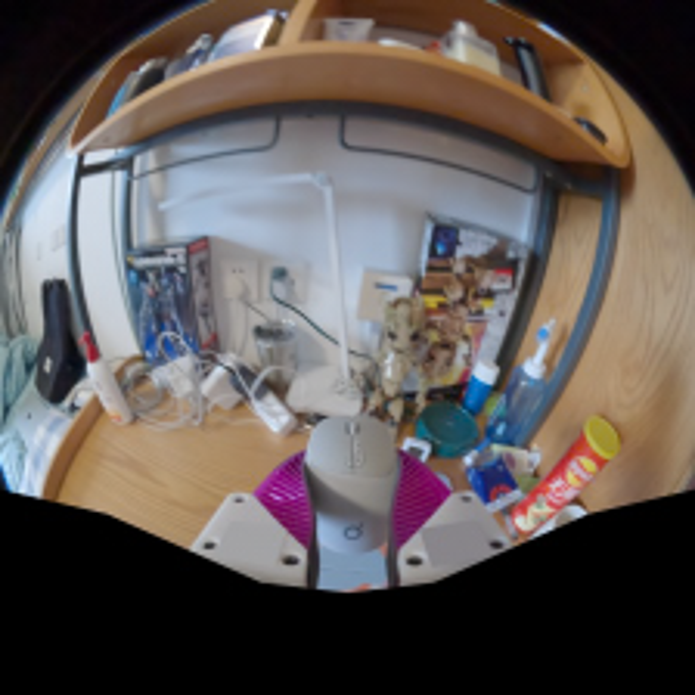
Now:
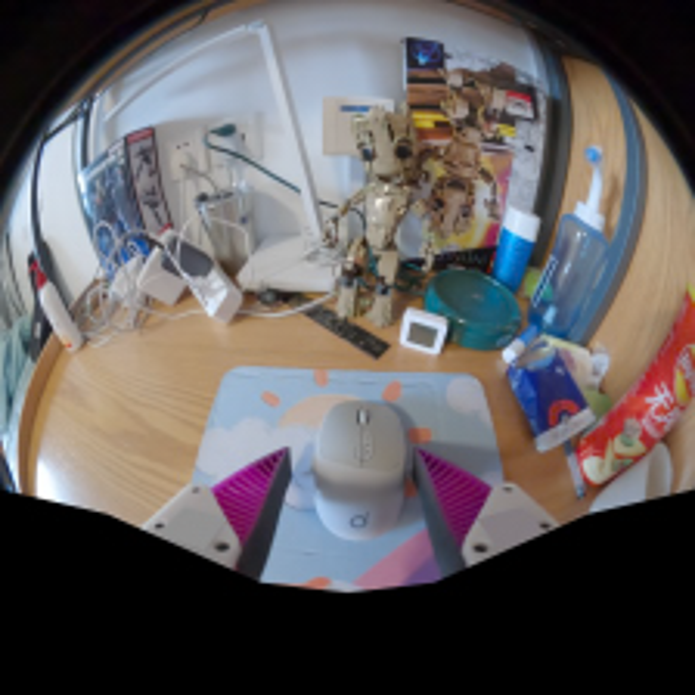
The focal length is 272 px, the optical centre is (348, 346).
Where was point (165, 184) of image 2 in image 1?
[216, 298]
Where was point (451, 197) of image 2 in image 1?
[440, 353]
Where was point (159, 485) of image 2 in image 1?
hidden
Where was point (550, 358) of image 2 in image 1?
[495, 460]
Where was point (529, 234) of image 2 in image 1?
[489, 380]
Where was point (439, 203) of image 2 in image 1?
[431, 357]
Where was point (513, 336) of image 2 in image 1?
[472, 448]
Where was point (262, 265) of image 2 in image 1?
[306, 394]
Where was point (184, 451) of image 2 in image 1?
hidden
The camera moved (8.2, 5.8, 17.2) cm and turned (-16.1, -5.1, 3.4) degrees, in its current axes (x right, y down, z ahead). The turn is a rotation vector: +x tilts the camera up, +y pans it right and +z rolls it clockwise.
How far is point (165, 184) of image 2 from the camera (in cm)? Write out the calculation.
In image 1: (216, 298)
Lens distortion: too large to triangulate
Depth ≈ 33.2 cm
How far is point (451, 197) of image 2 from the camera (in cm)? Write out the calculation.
In image 1: (440, 353)
Lens distortion: too large to triangulate
Depth ≈ 28.8 cm
